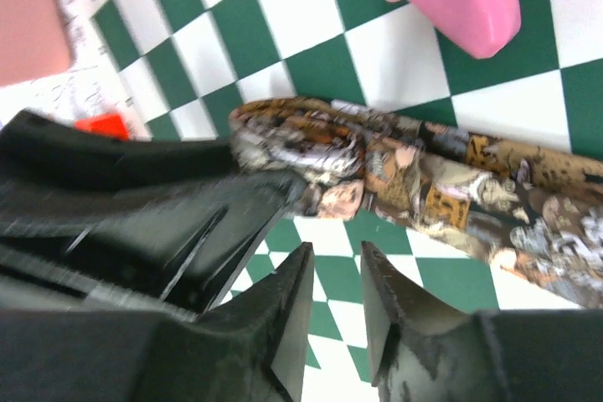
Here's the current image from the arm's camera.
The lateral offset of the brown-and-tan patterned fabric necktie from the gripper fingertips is 8 centimetres right.
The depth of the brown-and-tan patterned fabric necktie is 12 centimetres.
